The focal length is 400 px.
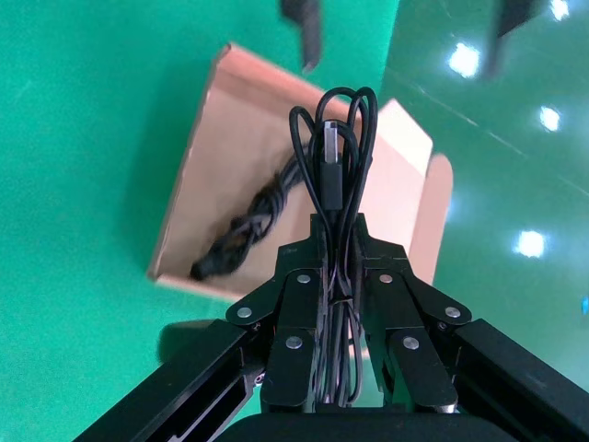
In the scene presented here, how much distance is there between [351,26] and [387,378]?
0.516m

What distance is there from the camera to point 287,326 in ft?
0.308

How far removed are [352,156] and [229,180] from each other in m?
0.299

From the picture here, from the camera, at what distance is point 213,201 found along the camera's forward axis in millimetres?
425

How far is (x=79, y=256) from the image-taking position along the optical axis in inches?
14.64

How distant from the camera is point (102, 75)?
380mm

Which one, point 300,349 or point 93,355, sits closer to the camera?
point 300,349

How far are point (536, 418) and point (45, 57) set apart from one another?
0.428 m

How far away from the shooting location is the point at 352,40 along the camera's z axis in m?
0.517

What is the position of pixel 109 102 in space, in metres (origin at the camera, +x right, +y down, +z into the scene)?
(-0.172, -0.110, 0.384)

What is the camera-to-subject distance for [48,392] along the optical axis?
1.183 ft

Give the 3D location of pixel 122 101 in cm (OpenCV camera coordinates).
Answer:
(-16.2, -11.3, 38.9)

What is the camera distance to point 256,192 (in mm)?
448

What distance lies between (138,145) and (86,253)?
112 mm

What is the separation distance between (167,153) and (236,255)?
0.407 ft

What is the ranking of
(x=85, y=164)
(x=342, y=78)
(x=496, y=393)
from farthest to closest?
(x=342, y=78)
(x=85, y=164)
(x=496, y=393)

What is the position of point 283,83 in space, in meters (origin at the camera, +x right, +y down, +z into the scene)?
(-0.011, -0.150, 0.440)

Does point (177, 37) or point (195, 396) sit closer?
point (195, 396)

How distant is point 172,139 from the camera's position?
41.1 cm

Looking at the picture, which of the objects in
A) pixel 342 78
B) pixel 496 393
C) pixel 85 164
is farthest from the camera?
pixel 342 78

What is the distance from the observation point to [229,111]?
1.422ft

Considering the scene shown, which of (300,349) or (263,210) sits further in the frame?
(263,210)

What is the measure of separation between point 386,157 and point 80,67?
0.348 meters
